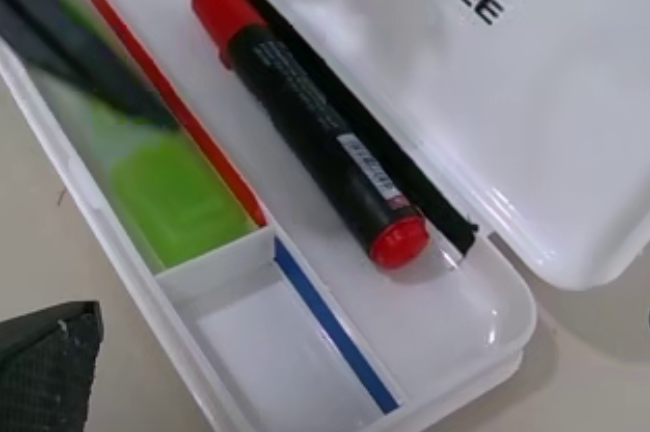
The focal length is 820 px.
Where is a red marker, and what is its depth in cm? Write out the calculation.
Pixel: (341, 165)
Endpoints: (286, 137), (330, 104)
Apparent size = √((330 − 286)² + (137 − 104)²) = 55 px
Actual size ≈ 1.6 cm
Depth = focal length × actual size ÷ apparent size = 820 × 1.6 ÷ 55 = 23.9 cm
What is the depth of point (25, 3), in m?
0.189
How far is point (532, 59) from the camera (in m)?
0.205
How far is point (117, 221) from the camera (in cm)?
21.3
